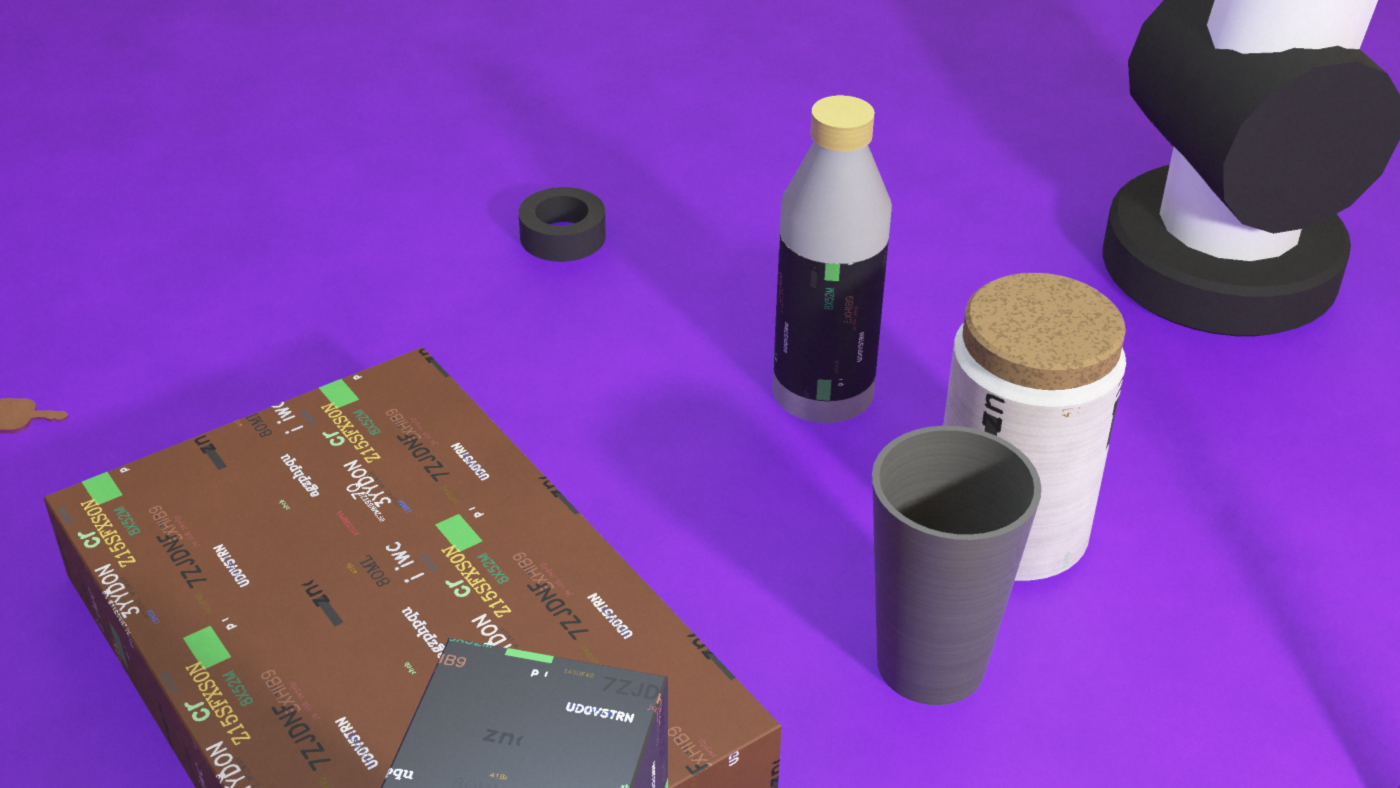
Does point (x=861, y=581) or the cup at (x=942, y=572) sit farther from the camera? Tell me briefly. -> I'd go with point (x=861, y=581).
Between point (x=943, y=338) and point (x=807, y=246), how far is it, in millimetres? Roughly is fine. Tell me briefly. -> That's roughly 156 millimeters.
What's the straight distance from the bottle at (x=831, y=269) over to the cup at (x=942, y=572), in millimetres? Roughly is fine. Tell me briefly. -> Straight line: 204 millimeters.
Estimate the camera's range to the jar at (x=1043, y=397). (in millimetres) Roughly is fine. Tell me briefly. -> I'd estimate 773 millimeters.
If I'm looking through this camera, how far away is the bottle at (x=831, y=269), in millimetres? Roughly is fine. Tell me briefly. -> 874 millimeters, roughly.
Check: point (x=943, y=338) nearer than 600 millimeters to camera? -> no
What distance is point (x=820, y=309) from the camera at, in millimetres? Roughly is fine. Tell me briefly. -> It's about 891 millimeters away.
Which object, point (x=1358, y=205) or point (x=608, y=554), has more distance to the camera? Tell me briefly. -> Point (x=1358, y=205) lies farther out.
